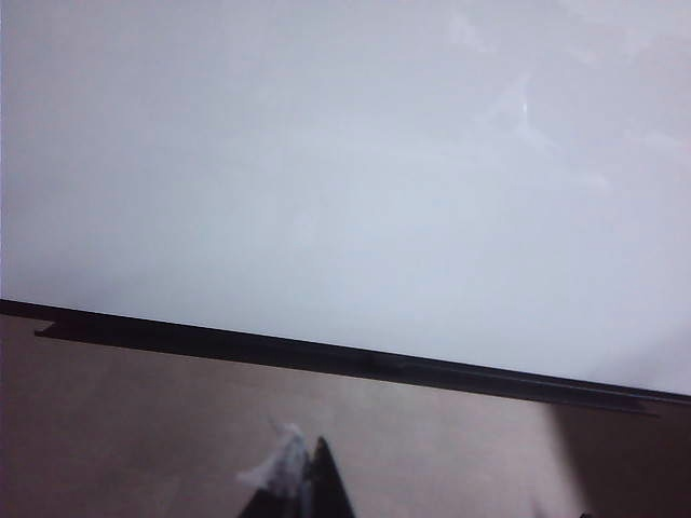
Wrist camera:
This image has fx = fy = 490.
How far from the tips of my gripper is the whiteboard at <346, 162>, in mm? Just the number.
326
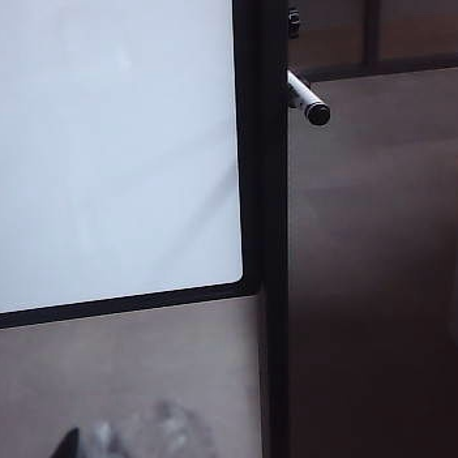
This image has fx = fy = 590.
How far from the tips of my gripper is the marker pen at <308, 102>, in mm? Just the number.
394
